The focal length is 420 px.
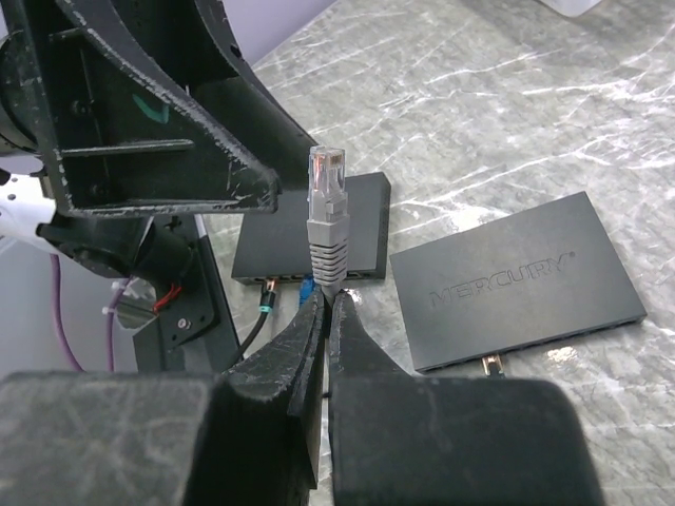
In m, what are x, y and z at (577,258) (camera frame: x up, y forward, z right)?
(-0.006, 0.294, 0.165)

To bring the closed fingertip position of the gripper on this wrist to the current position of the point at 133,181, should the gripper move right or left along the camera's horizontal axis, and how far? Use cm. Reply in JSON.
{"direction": "left", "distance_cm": 7.6}

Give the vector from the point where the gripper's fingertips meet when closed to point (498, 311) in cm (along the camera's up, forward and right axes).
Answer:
(-2.6, 15.4, 11.7)

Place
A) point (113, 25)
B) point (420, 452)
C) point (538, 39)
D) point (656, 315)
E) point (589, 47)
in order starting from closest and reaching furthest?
point (420, 452) < point (113, 25) < point (656, 315) < point (589, 47) < point (538, 39)

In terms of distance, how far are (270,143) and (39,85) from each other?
84mm

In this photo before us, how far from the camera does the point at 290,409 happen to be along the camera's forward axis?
0.168 feet

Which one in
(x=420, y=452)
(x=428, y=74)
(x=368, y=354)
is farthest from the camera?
(x=428, y=74)

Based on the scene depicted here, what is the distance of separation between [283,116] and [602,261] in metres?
0.24

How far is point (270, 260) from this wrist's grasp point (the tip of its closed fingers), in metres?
0.27

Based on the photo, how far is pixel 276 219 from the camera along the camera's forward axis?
1.404ft

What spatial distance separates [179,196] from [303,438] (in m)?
0.12

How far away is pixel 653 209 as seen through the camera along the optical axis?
30.8cm

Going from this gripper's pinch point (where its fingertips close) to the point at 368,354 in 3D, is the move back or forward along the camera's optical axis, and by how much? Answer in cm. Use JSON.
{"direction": "back", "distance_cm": 6.0}

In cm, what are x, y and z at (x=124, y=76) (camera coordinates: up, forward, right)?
(6.1, 14.5, -7.7)

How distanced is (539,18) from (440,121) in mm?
146

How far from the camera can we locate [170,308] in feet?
1.52

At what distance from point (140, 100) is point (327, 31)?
18.78 inches

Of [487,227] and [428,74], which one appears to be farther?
[428,74]

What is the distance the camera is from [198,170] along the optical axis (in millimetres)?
146

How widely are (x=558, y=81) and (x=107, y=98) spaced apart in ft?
1.25

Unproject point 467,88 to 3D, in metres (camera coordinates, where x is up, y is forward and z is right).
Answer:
(0.166, 0.422, 0.125)

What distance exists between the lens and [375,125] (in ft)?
1.49

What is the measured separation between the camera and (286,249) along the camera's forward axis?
408 mm

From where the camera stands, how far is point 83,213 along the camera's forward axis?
154 millimetres

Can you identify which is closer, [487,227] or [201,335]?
[487,227]

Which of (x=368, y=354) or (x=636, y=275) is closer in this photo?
(x=368, y=354)

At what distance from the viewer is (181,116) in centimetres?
14.2
